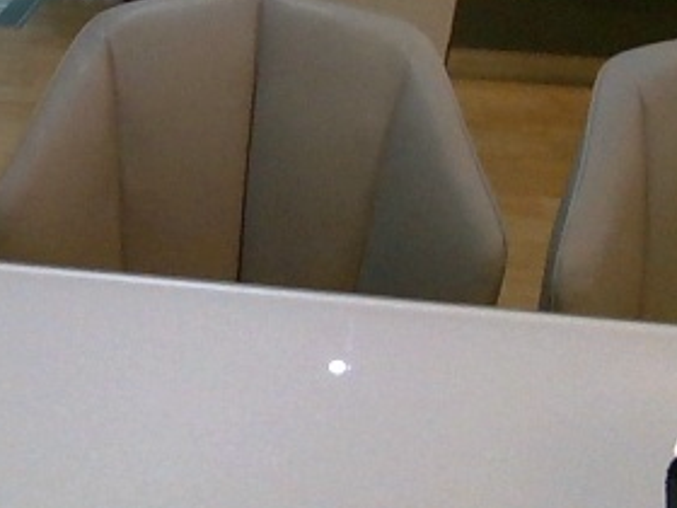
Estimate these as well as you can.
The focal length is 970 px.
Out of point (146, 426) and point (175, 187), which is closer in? Point (146, 426).
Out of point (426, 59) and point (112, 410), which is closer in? Point (112, 410).
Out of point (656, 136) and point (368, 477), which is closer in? Point (368, 477).
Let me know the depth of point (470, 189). 0.898 meters.
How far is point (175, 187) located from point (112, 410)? 0.318 meters.
